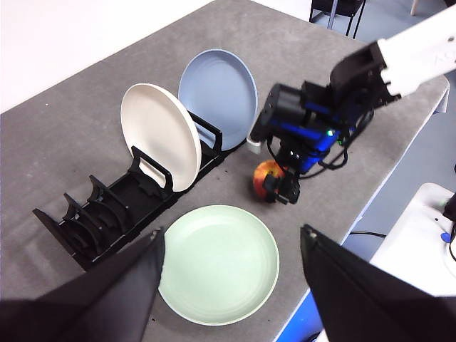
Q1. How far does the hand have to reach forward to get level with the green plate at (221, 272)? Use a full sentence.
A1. Only counting the approach direction, the green plate is forward of the fingertip plane by 12.8 inches.

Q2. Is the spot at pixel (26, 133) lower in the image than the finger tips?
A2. No.

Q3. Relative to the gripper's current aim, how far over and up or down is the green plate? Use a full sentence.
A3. The gripper is lined up with the green plate once it moves 0.8 inches to the left and 10.6 inches down.

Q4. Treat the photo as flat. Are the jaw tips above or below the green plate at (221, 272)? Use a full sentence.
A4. The jaw tips appear above the green plate at (221, 272) in the photo.

